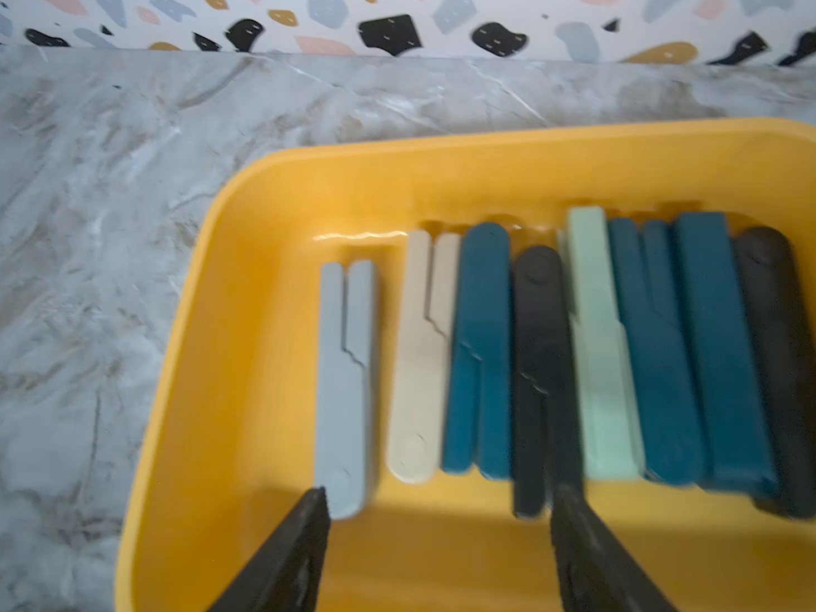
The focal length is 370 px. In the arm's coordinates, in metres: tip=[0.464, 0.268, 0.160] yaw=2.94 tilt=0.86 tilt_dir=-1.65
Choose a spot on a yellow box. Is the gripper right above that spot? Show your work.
Yellow box: at (433, 562)
Where the gripper would land: (476, 480)
Offset right in the picture ≈ -0.026 m
Offset up in the picture ≈ -0.039 m
Picture right, in the arm's axes = (cos(yaw), sin(yaw)) = (cos(2.94), sin(2.94)) = (-0.980, 0.200)
Picture up, in the arm's axes = (-sin(yaw), cos(yaw)) = (-0.200, -0.980)
Move = offset right × picture right + offset up × picture up = -0.026 × (-0.980, 0.200) + (-0.039) × (-0.200, -0.980) = (0.033, 0.033) m
Goal = tip + move = (0.464, 0.268) + (0.033, 0.033) = (0.497, 0.301) m
Distance to move = √(0.033² + 0.033²) = 0.047 m
Lined up (within 0.02 m)? 0.047 ≥ 0.02, so no
